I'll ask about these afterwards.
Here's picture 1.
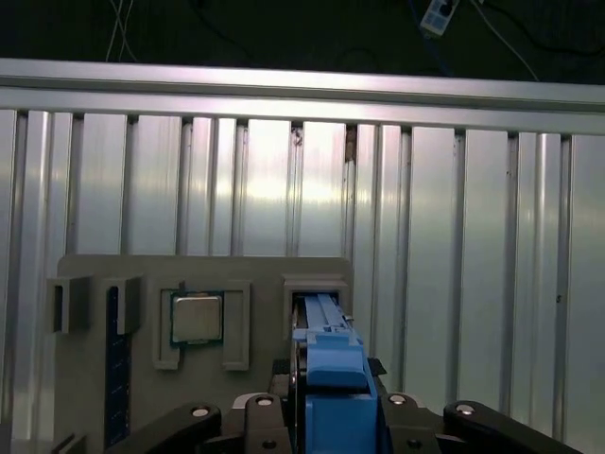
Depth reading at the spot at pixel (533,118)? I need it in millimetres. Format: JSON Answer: {"answer_mm": 275}
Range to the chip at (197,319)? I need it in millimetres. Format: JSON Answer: {"answer_mm": 252}
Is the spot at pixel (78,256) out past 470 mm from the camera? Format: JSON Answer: {"answer": false}
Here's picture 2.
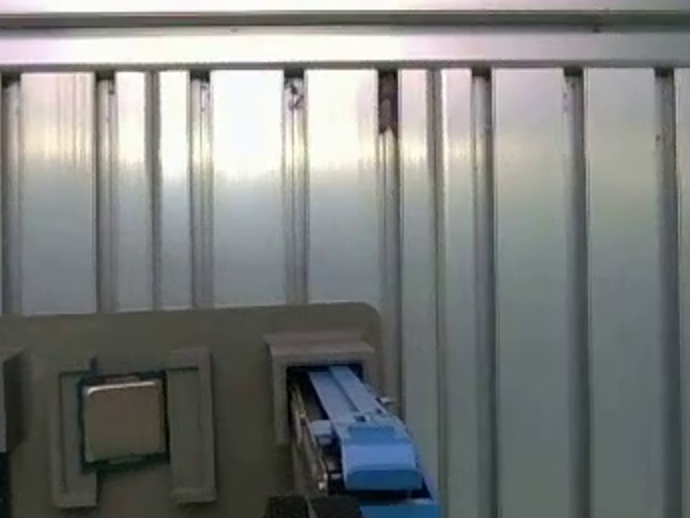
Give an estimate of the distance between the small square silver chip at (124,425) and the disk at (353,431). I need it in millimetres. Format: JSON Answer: {"answer_mm": 152}
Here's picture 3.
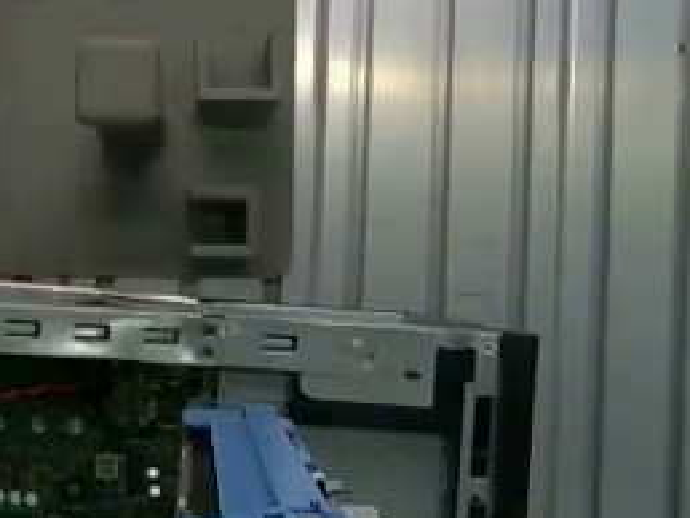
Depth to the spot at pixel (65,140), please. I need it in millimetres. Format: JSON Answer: {"answer_mm": 490}
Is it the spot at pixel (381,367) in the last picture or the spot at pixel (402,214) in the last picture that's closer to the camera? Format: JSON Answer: {"answer": "spot at pixel (381,367) in the last picture"}
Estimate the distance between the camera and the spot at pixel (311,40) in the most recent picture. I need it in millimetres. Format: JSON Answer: {"answer_mm": 520}
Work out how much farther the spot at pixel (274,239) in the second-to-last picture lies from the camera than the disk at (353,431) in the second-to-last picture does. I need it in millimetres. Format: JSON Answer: {"answer_mm": 147}
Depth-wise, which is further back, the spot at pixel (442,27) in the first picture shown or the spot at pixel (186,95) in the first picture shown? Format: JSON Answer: {"answer": "spot at pixel (442,27) in the first picture shown"}
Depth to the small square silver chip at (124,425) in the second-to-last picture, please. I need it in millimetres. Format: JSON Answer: {"answer_mm": 309}
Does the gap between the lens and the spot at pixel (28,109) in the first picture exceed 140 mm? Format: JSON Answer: {"answer": true}
